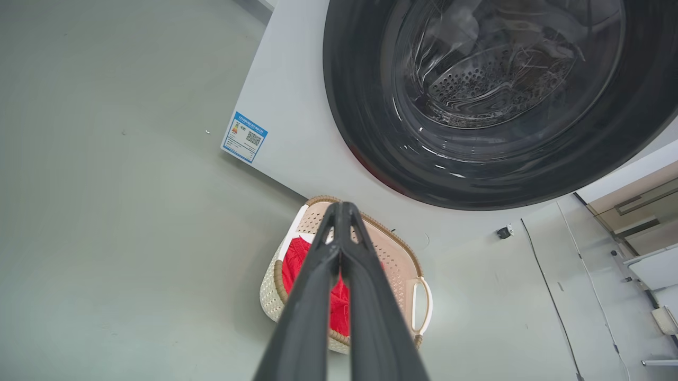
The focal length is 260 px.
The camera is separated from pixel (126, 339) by 13.5in.
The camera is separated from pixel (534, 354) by 36.3in.
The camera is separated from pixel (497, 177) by 18.4in.
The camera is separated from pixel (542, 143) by 16.7in.
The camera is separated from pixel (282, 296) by 14.3in.
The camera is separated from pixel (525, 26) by 13.5in.
